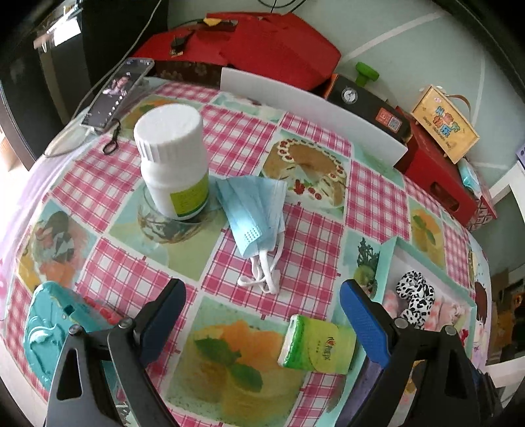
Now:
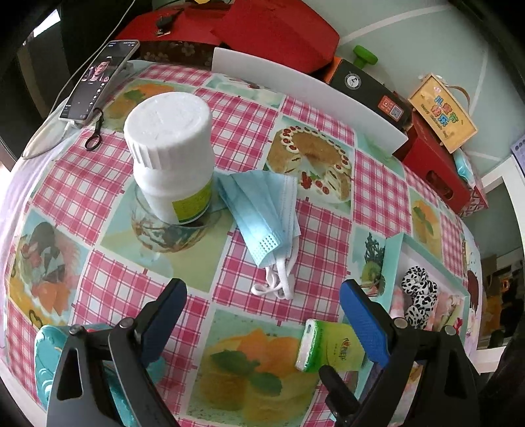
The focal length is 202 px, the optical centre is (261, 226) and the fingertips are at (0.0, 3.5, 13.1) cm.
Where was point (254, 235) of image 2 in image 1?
[241, 228]
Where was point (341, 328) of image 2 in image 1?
[328, 327]
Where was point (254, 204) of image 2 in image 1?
[243, 201]
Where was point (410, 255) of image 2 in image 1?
[407, 261]
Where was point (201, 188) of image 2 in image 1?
[195, 182]
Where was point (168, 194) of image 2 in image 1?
[166, 186]
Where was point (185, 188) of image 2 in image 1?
[181, 181]
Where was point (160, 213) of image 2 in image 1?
[161, 206]
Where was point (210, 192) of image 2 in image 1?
[207, 192]
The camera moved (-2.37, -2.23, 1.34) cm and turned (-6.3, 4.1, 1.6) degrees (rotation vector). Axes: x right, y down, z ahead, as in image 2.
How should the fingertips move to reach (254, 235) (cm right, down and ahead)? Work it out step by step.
Same point in image 1: (241, 228)
Lens distortion: small
With the camera's turn undone = (241, 228) rotated by (6.3, -4.1, -1.6) degrees = (226, 206)
Parallax in y = 206 - 235 = -29 px
Pixels from centre = 206 - 226 = -20 px
Depth = (focal length * move down - pixels from centre * move ahead) / parallax = (202 * (-2.23) - (-20) * 1.34) / (-29) = (-450.46 - (-26.8)) / (-29) = -423.66 / (-29) = 14.6 cm
Right of the camera = (x - centre x) * depth / focal length = (254 - 261) * 14.6 / 202 = -0.5 cm
Down from the camera = (y - centre y) * depth / focal length = (235 - 226) * 14.6 / 202 = 0.7 cm
Offset = (right, down, depth) - fingertips = (-0.5, 0.7, 14.6) - (0.0, 3.5, 13.1) = (-0.5, -2.8, 1.5) cm
Would closing now pinch that exact spot? no
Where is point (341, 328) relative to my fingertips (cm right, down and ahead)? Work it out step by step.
Same point in image 1: (328, 327)
Lens distortion: too large to triangulate
Depth: about 14.7 cm
Right of the camera: about 6.9 cm
Down from the camera: about 8.8 cm
Offset = (right, down, depth) - fingertips = (6.9, 8.8, 14.7) - (0.0, 3.5, 13.1) = (6.9, 5.3, 1.6) cm
Would closing now pinch that exact spot? no
